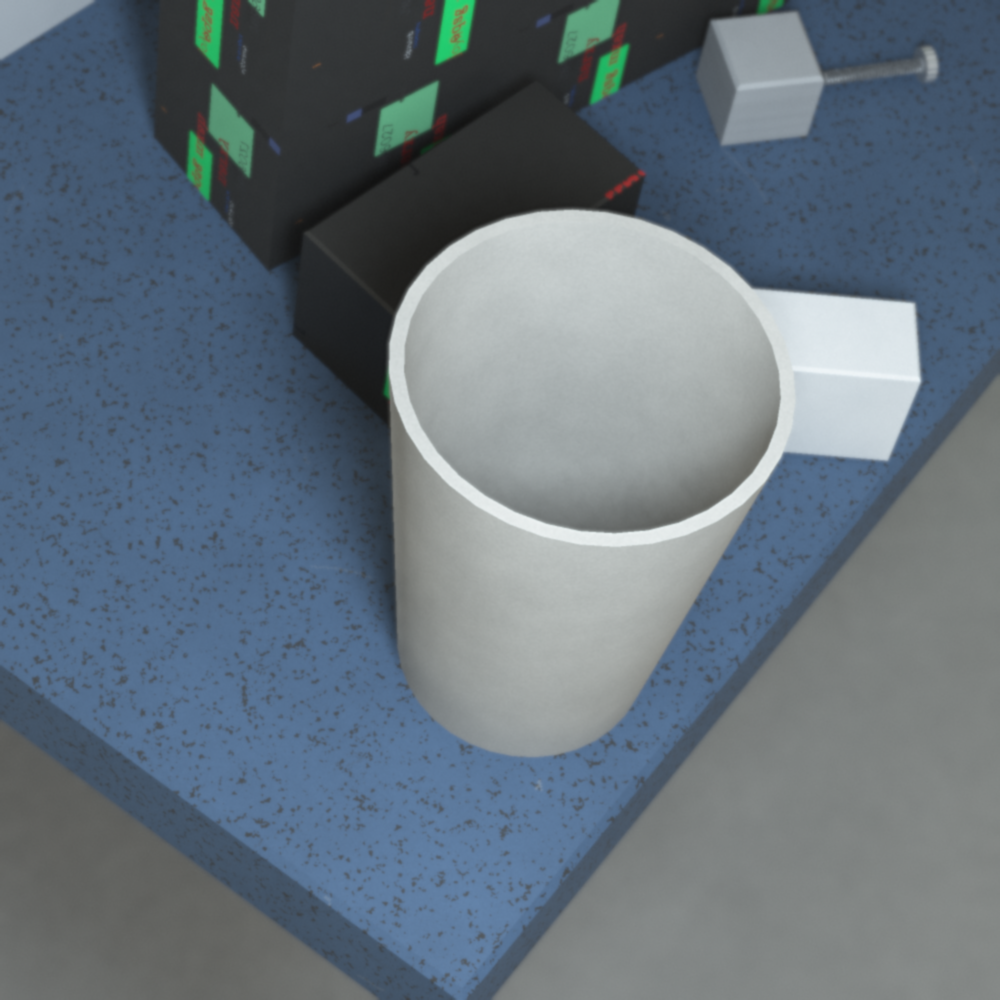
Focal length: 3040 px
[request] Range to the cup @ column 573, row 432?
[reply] It's roughly 0.676 meters from the lens.
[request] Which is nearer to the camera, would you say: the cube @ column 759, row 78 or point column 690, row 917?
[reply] the cube @ column 759, row 78
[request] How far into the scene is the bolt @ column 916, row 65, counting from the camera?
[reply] It's roughly 0.801 meters from the lens.
